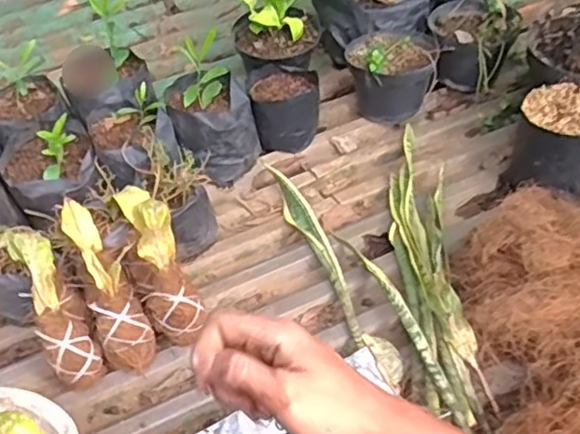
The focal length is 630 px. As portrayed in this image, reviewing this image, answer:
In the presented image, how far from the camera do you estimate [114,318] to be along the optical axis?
866 mm

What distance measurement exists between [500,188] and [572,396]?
1.460 feet

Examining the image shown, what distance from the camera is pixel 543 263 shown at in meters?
0.83

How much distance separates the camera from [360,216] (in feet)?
3.59

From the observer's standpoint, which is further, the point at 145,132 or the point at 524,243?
the point at 145,132

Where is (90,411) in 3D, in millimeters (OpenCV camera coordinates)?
(-282, 275, 859)

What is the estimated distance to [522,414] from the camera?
2.435 feet

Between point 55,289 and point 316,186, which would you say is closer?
point 55,289

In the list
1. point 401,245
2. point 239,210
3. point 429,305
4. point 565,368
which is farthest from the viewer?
point 239,210

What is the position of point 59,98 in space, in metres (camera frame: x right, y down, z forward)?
(-0.409, -0.208, 1.114)

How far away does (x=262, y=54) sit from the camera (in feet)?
4.07

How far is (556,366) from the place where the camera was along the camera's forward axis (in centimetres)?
79.1

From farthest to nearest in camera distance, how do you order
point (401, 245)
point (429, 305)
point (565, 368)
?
point (401, 245), point (429, 305), point (565, 368)

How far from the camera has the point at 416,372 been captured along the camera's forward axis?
2.805 feet

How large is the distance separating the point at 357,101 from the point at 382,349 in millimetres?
520

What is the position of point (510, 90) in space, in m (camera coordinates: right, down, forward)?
(0.403, -0.228, 1.200)

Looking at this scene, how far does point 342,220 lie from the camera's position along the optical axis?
42.98 inches

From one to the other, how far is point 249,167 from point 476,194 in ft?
1.32

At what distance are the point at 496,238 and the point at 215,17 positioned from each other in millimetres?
983

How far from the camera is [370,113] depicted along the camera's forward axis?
3.977 feet

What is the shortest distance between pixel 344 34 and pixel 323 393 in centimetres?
105.1

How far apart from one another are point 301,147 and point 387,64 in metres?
0.22
